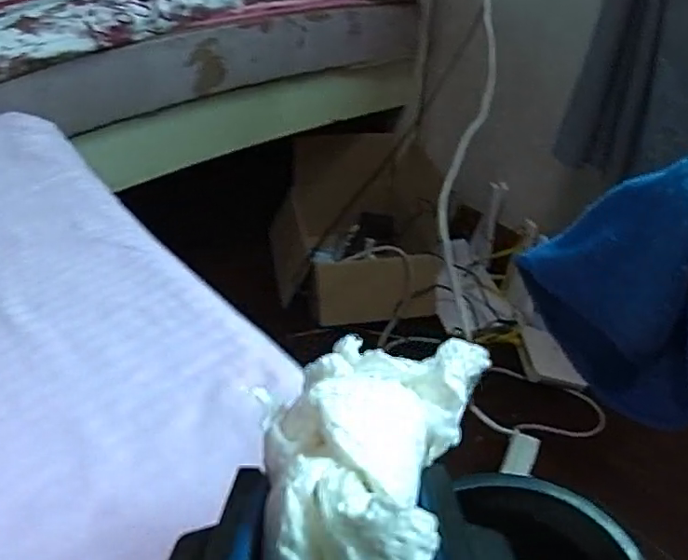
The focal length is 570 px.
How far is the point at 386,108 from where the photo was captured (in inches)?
40.53

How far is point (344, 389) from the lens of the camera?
0.364 ft

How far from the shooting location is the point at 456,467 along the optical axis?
0.713m

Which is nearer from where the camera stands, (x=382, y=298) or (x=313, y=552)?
(x=313, y=552)

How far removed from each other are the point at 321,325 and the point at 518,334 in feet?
1.003

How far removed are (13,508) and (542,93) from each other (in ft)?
3.074

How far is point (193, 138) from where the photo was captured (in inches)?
30.48

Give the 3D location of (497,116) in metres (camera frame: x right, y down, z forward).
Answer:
(0.275, -0.298, 0.977)

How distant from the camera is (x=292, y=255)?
95.4 cm

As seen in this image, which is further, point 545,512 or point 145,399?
point 545,512

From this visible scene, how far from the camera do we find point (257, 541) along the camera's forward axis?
93mm

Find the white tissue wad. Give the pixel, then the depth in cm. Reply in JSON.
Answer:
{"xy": [365, 498], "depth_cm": 9.2}

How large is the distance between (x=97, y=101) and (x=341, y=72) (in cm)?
41.4

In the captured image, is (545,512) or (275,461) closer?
(275,461)

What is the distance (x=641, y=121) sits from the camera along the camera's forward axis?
0.626m

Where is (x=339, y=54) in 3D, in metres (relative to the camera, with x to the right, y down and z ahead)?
(-0.007, -0.364, 0.872)

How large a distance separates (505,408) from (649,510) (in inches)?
10.24

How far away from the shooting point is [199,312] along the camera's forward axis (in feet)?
0.845
